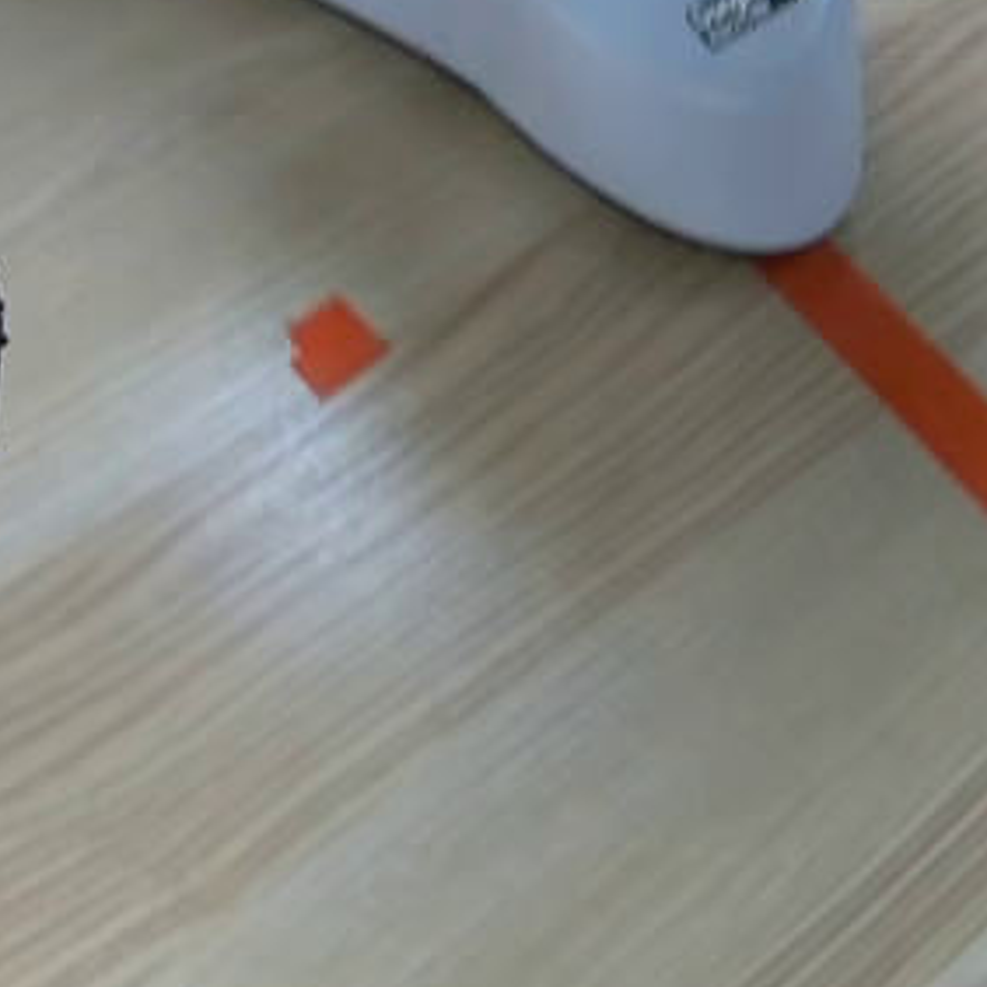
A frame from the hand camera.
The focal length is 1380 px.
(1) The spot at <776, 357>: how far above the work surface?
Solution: around 0.0 cm
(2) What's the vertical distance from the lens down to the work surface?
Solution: around 28.4 cm
